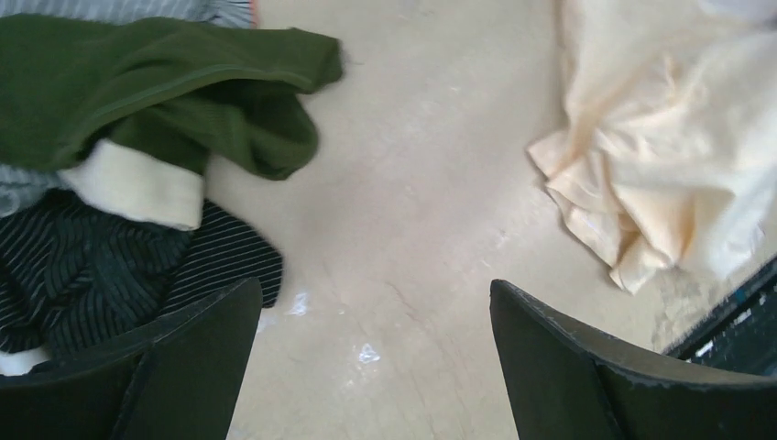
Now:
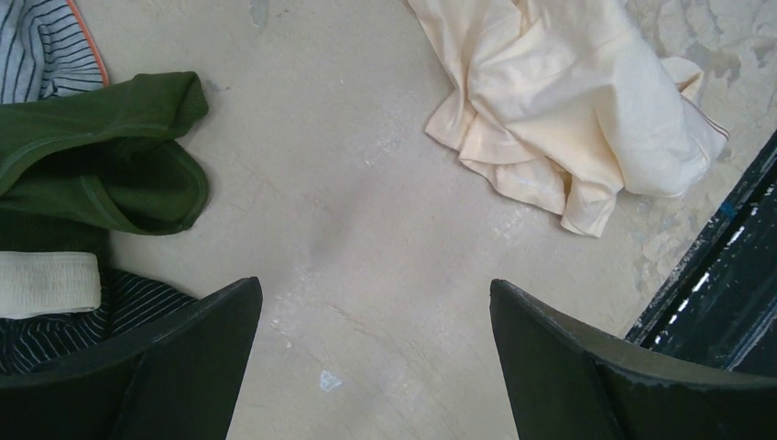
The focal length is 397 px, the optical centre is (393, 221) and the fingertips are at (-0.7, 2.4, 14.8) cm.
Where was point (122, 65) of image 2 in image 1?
[272, 13]
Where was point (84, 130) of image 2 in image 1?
[254, 66]
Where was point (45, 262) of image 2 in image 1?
[169, 174]
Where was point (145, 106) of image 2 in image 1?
[299, 59]
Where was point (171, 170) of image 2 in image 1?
[286, 121]
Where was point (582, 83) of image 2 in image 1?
[705, 178]
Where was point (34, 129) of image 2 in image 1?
[221, 53]
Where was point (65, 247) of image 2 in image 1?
[183, 164]
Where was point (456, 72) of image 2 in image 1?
[574, 111]
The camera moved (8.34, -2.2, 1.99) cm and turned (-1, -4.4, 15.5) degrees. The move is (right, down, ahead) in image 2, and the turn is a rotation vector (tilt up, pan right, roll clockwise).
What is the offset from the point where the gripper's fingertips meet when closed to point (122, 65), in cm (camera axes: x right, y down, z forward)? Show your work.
In image 1: (272, 13)
Lens distortion: small
Without the rotation = (272, 13) rotated by (1, 4.4, -15.5) degrees = (253, 45)
Disparity in x = 253 − 122 = 131 px
Pixels from centre = 253 − 393 = -140 px
Depth = (focal length × move right − pixels from centre × move ahead) / disparity = (397 × 8.34 − (-140) × 1.99) / 131 = (3310.98 − (-278.6)) / 131 = 3589.58 / 131 = 27.4 cm
Right of the camera ≈ -19.0 cm
Down from the camera ≈ -10.9 cm
From the fingertips = (right, down, depth) − fingertips = (-19.0, -10.9, 27.4) − (-0.7, 2.4, 14.8) = (-18.3, -13.3, 12.6) cm
If I closed now, would that point be between the fingertips? no
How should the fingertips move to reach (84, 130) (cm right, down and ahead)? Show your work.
In image 1: (254, 66)
Lens distortion: small
Without the rotation = (254, 66) rotated by (1, 4.4, -15.5) degrees = (250, 100)
Disparity in x = 250 − 84 = 166 px
Pixels from centre = 250 − 393 = -143 px
Depth = (focal length × move right − pixels from centre × move ahead) / disparity = (397 × 8.34 − (-143) × 1.99) / 166 = (3310.98 − (-284.57)) / 166 = 3595.55 / 166 = 21.7 cm
Right of the camera ≈ -17.1 cm
Down from the camera ≈ -5.1 cm
From the fingertips = (right, down, depth) − fingertips = (-17.1, -5.1, 21.7) − (-0.7, 2.4, 14.8) = (-16.4, -7.5, 6.9) cm
If I closed now, would that point be between the fingertips? no
